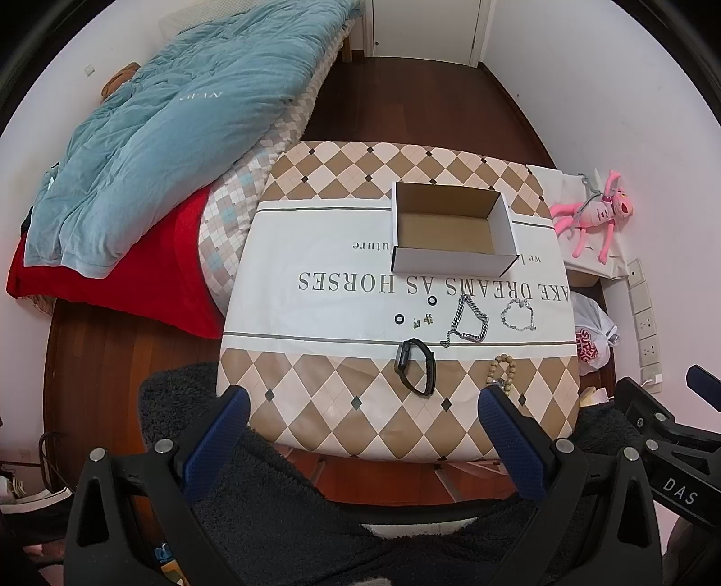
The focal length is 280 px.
(1) Pixel 487,249 — depth?
Solution: 42.0 cm
(2) Is it the case that pixel 404,502 lies farther from the camera than pixel 143,378? (Y/N)
Solution: N
(3) Of pixel 380,198 and pixel 177,378, which is a longer way from the camera?
Solution: Pixel 380,198
(4) So how much further back is pixel 165,307 than pixel 188,134, then?
Solution: 19.2 cm
(5) How far is pixel 188,134 away from pixel 487,249?
Solution: 56.3 cm
